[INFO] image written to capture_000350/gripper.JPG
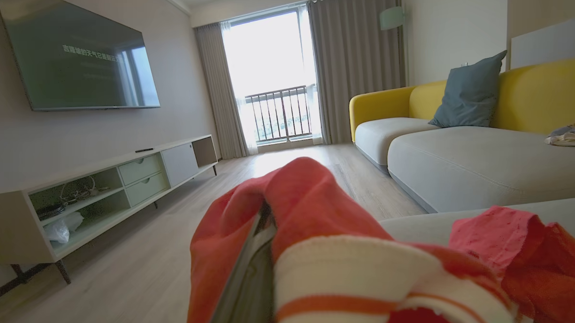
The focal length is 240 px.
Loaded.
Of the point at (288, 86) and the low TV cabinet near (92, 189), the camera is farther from the point at (288, 86).
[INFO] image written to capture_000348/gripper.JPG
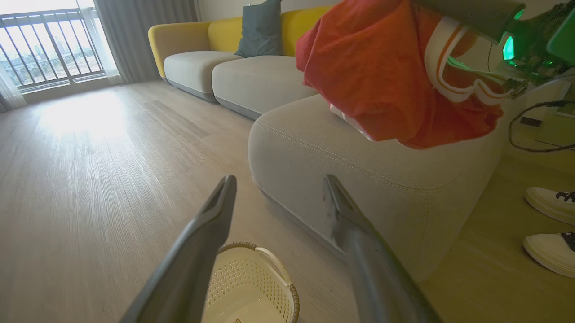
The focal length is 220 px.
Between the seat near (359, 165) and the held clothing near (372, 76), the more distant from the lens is the seat.
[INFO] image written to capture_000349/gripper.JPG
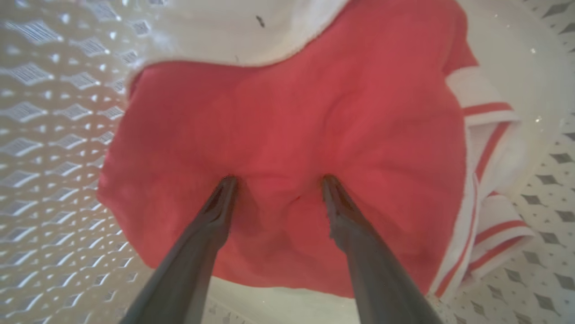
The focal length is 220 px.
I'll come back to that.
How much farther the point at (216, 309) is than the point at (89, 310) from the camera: 5 cm.
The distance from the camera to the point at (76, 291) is 11 cm.
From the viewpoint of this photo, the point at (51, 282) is 10 cm away.
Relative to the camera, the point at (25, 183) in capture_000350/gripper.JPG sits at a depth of 115 cm.
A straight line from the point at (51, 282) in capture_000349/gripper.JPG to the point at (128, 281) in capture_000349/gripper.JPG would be 5 cm long.
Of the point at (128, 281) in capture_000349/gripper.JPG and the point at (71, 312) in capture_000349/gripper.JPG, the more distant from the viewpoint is the point at (128, 281) in capture_000349/gripper.JPG.
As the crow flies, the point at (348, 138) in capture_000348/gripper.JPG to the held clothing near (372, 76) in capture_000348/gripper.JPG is 28 cm.
